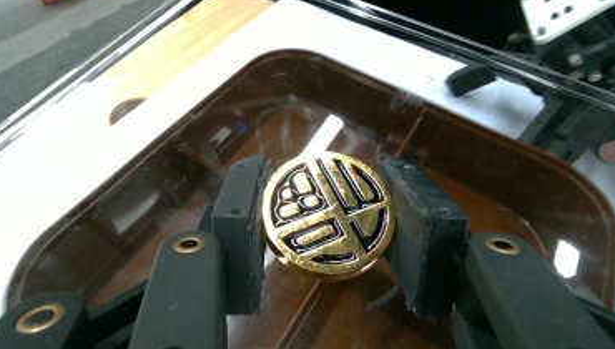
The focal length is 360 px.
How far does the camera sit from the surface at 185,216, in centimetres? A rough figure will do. 26 cm.
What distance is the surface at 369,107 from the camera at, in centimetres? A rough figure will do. 30 cm.
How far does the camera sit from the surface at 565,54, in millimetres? 257 mm.
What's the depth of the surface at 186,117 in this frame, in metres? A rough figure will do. 0.25 m.
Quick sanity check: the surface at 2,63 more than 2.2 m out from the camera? No.
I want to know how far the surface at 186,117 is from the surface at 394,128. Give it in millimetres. 165 mm.
